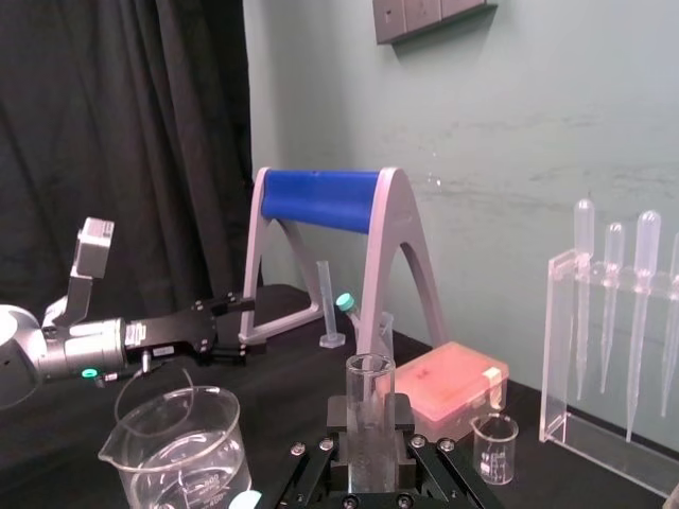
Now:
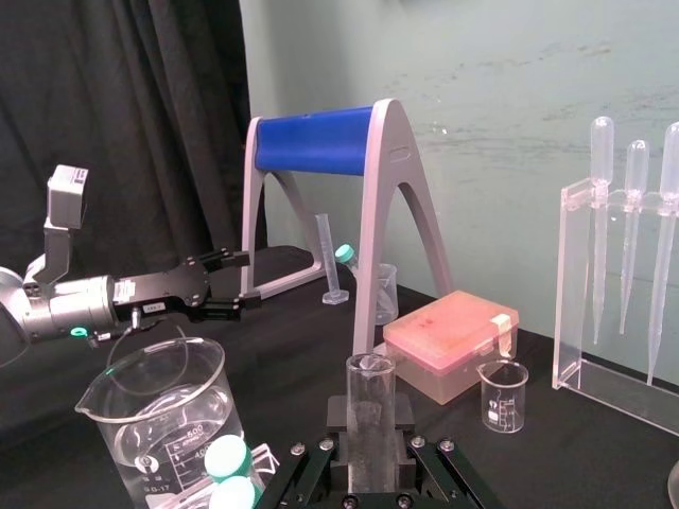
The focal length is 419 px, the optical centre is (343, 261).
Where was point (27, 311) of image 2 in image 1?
[42, 353]
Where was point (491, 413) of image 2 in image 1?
[483, 464]
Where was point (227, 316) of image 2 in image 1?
[233, 361]
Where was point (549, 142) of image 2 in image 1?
[536, 200]
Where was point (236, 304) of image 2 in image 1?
[242, 351]
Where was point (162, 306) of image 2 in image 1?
[171, 350]
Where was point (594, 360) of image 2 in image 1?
[578, 413]
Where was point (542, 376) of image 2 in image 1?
[530, 429]
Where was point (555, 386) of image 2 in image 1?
[542, 439]
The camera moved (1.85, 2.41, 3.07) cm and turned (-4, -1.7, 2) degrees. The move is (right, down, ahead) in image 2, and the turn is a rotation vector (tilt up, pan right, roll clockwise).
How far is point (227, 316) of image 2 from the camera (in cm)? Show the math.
Match in image 1: (233, 361)
Lens distortion: small
Without the rotation = (233, 361) rotated by (4, 1.7, -2) degrees = (251, 333)
Shift in x = 251 − 227 = 24 px
Pixels from centre = 251 − 343 = -92 px
Depth = (focal length × move right − pixels from centre × move ahead) / shift = (419 × 1.85 − (-92) × 3.07) / 24 = (775.15 − (-282.44)) / 24 = 1057.59 / 24 = 44.1 cm
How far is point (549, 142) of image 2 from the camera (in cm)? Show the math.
Match in image 1: (536, 200)
Lens distortion: small
Without the rotation = (536, 200) rotated by (4, 1.7, -2) degrees = (551, 162)
Shift in y = 162 − 142 = 20 px
Pixels from centre = 162 − 261 = -99 px
Depth = (focal length × move down − pixels from centre × move ahead) / shift = (419 × 2.41 − (-99) × 3.07) / 20 = (1009.79 − (-303.93)) / 20 = 1313.72 / 20 = 65.7 cm
